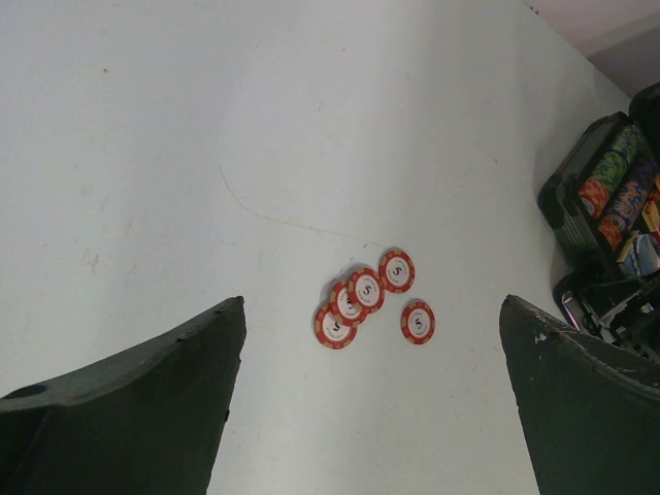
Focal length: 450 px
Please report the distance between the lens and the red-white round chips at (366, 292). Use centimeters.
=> 38 centimeters.
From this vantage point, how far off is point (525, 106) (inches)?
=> 21 inches.
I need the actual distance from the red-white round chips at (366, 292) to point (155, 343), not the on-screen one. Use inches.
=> 11 inches.
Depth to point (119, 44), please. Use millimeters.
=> 316 millimeters.
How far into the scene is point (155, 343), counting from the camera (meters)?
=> 0.11 meters.
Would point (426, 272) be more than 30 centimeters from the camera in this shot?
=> Yes.
